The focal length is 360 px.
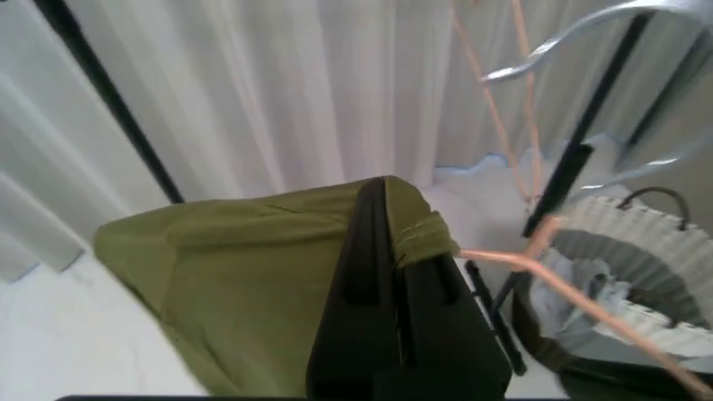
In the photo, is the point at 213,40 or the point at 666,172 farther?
the point at 666,172

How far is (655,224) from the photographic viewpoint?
933 millimetres

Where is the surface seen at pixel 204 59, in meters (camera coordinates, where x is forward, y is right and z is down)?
(1.001, -0.426, -0.399)

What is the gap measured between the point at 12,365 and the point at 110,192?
64.5cm

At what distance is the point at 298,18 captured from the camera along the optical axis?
3.242 feet

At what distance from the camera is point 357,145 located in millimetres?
1394

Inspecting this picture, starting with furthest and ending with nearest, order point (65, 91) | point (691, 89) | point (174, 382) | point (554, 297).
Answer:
point (691, 89), point (174, 382), point (65, 91), point (554, 297)

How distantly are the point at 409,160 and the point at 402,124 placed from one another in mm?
212

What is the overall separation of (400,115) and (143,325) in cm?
118.0

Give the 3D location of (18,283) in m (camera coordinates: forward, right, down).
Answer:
(1.371, -1.310, 0.319)

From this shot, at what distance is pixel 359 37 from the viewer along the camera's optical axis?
42.30 inches

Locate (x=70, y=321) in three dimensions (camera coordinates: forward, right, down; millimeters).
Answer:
(1268, -1025, 431)

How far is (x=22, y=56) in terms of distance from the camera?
86.8 centimetres

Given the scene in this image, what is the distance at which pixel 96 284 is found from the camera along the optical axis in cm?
135.5

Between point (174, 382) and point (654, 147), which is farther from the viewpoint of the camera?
point (654, 147)

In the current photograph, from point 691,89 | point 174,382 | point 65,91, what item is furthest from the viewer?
point 691,89

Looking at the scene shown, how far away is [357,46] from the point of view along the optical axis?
1098 millimetres

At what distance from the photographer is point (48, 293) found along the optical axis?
1.339 m

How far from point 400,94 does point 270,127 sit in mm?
457

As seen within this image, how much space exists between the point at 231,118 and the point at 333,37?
0.419m

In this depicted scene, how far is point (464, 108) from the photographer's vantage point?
138.7cm

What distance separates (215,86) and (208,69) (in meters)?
0.057

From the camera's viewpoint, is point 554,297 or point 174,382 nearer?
point 554,297
